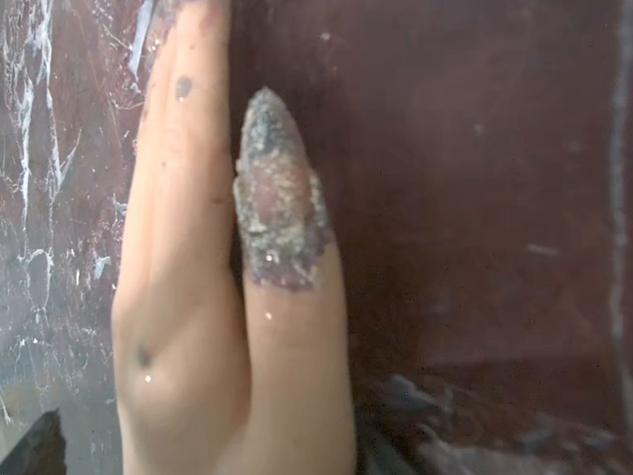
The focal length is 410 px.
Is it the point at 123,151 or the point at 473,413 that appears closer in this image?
the point at 473,413

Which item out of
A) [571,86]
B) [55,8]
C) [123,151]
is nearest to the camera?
[571,86]

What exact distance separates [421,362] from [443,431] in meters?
0.013

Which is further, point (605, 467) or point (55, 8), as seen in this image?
point (55, 8)

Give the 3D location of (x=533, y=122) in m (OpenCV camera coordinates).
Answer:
(0.033, -0.018, 0.077)

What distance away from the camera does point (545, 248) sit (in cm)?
8.0

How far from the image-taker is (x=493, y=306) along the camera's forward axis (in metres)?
0.086

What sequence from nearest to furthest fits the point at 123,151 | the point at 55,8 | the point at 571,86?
the point at 571,86 → the point at 123,151 → the point at 55,8

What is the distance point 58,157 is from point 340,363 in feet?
0.700

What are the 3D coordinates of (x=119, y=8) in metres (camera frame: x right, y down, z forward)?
(-0.078, -0.087, 0.148)

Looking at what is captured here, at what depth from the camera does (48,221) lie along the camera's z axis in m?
0.244

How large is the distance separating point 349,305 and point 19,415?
1.512 feet

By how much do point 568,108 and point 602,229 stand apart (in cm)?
1.7

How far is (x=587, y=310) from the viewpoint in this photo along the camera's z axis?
0.078 m

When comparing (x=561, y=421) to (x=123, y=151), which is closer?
(x=561, y=421)

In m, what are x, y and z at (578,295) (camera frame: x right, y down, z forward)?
(0.038, 0.008, 0.079)

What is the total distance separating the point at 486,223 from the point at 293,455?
52 millimetres

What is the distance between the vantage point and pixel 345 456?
8.6 cm

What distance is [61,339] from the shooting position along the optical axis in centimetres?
26.0

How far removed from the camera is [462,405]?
0.307ft

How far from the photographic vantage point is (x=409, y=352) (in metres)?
0.098

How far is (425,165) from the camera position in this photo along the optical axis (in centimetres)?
8.8
